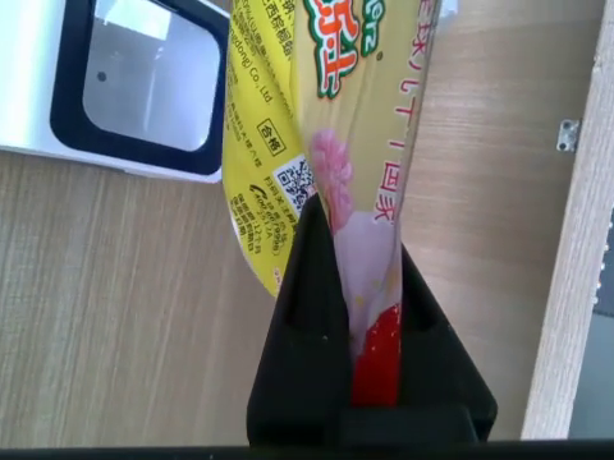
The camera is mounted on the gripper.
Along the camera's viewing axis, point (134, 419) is 30.3cm out.
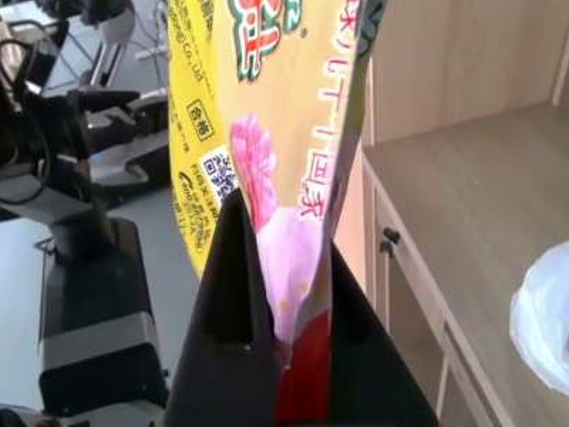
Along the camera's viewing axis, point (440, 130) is 85.7cm out.
